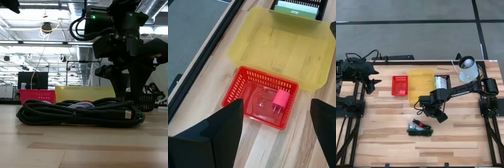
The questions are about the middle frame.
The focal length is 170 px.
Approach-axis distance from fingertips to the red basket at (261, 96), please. 29.4 cm
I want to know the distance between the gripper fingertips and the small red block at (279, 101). 28.8 cm
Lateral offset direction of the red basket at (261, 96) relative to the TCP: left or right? left
